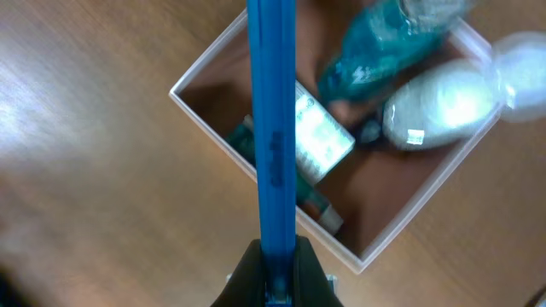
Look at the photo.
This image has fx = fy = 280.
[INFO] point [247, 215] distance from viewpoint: 292 millimeters
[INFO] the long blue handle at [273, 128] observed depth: 67 millimeters
